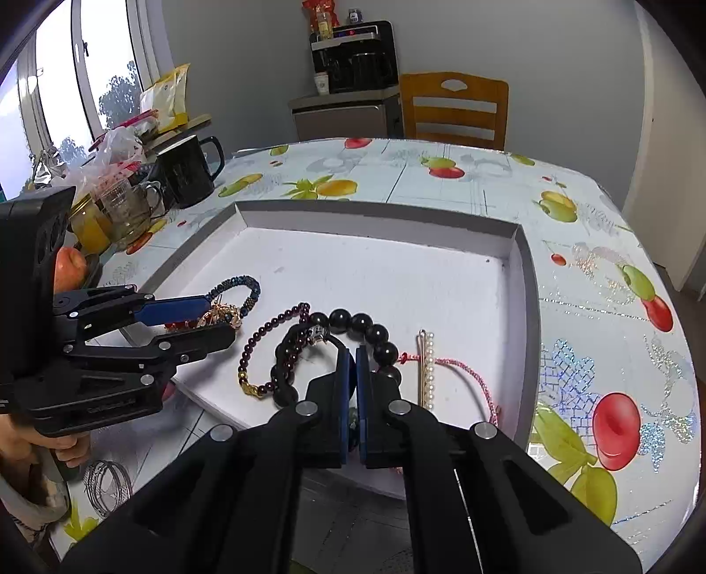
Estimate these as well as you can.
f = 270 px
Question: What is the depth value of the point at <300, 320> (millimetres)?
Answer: 185 millimetres from the camera.

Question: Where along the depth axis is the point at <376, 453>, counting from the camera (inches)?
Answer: 2.6 inches from the camera.

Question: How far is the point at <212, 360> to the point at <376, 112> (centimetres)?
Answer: It comes to 97.6 centimetres.

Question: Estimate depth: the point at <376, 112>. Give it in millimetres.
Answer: The depth is 834 millimetres.

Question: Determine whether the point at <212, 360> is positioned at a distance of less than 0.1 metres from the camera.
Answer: no

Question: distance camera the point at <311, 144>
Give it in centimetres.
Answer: About 51.4 centimetres.

